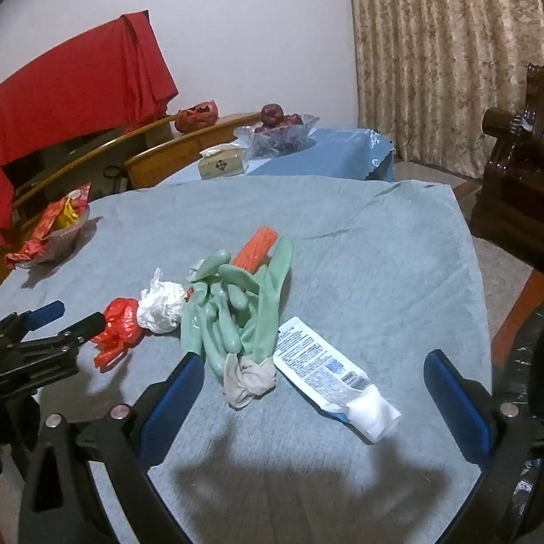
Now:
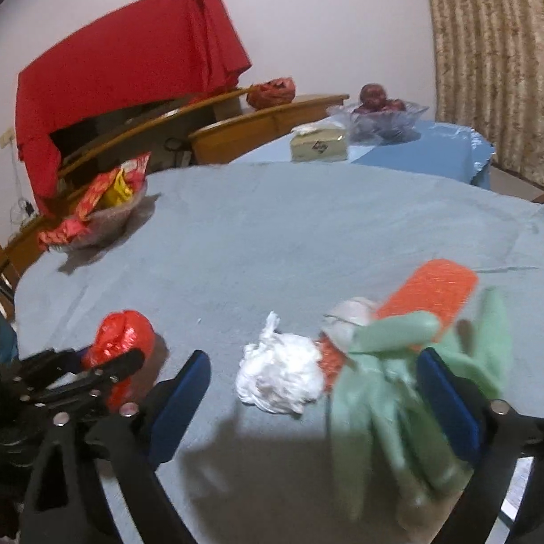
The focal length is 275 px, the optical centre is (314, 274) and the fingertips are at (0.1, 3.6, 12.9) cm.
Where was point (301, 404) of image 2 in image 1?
[175, 322]
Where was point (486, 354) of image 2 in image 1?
[270, 274]
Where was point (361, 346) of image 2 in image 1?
[197, 278]
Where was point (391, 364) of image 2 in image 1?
[213, 285]
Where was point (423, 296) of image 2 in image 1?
[247, 249]
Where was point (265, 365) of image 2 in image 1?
[154, 300]
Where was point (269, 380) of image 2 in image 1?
[156, 307]
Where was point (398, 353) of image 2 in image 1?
[215, 278]
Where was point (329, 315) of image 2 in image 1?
[191, 269]
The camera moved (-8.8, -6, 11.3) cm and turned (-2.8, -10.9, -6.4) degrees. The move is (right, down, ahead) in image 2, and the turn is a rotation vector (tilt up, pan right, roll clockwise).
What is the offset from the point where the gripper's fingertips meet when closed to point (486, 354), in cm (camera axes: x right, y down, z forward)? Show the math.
Same point in image 1: (270, 274)
Lens distortion: too large to triangulate
Depth by eye ~ 12.9 cm
Right of the camera ~ 9.8 cm
Down from the camera ~ 4.5 cm
From the fingertips = (right, down, depth) - fingertips = (9.8, 4.5, 12.9) - (0.1, 3.6, 12.9) = (9.7, 0.9, 0.0) cm
If I closed now, would that point be between the fingertips? no
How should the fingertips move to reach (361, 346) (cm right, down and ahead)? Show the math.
Same point in image 1: (197, 278)
Lens distortion: too large to triangulate
Depth by eye ~ 15.1 cm
Right of the camera ~ 2.7 cm
Down from the camera ~ 4.1 cm
From the fingertips = (right, down, depth) - fingertips = (2.7, 4.1, 15.1) - (0.1, 3.6, 12.9) = (2.6, 0.5, 2.2) cm
If I closed now, would that point be between the fingertips? no
